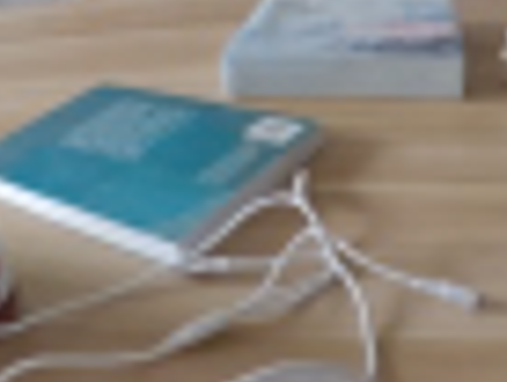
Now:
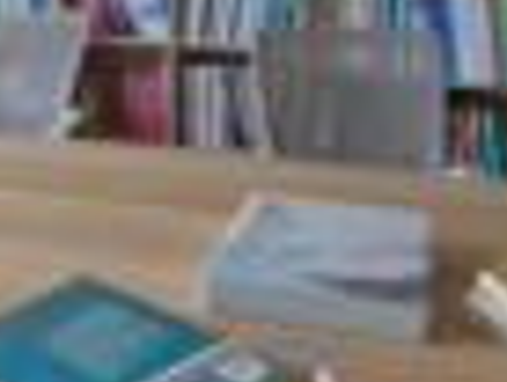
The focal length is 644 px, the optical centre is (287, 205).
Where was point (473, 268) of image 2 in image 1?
[503, 30]
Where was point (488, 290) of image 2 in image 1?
out of view
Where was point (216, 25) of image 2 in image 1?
out of view
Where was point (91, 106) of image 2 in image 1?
out of view
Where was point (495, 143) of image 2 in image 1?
out of view
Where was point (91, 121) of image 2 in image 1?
out of view
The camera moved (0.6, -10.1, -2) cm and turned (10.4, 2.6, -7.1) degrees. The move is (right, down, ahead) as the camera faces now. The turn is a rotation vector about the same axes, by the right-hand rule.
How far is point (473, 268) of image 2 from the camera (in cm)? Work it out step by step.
Match in image 1: (503, 30)
Lens distortion: too large to triangulate
Estimated depth ≈ 71.6 cm
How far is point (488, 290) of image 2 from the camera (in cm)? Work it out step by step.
Match in image 1: out of view, so can't triangulate
Estimated depth ≈ 59.5 cm
